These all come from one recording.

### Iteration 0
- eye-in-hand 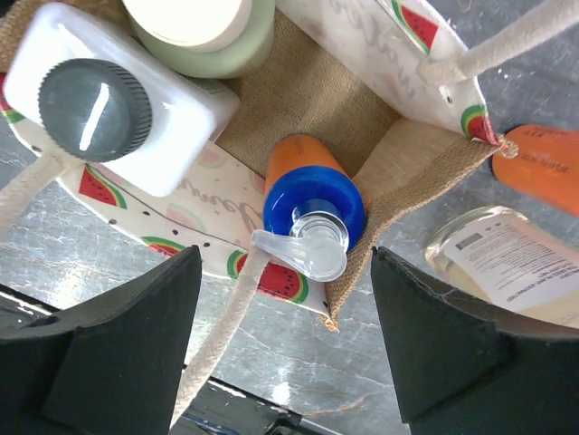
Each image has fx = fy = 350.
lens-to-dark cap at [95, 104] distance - 4.7 in

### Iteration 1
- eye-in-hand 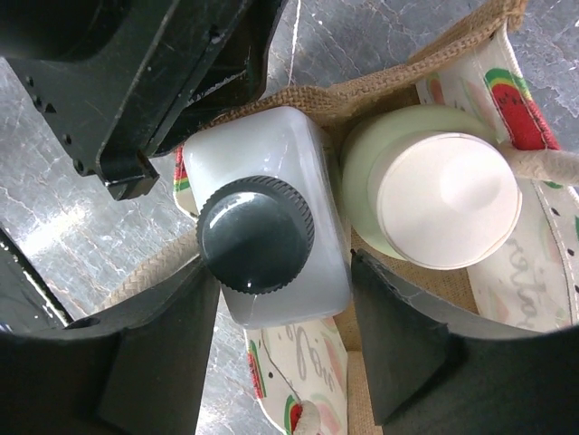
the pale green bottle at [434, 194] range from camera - 4.6 in
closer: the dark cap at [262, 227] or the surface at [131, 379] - the surface at [131, 379]
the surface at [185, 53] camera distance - 2.7 in
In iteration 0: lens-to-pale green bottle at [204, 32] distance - 5.3 in
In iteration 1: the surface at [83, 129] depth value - 3.2 in
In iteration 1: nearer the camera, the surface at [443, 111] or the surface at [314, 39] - the surface at [443, 111]
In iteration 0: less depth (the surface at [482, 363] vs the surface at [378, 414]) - the surface at [482, 363]
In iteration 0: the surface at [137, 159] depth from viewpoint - 5.7 in
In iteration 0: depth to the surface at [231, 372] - 15.6 in
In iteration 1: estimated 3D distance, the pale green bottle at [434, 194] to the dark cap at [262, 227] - 2.3 in
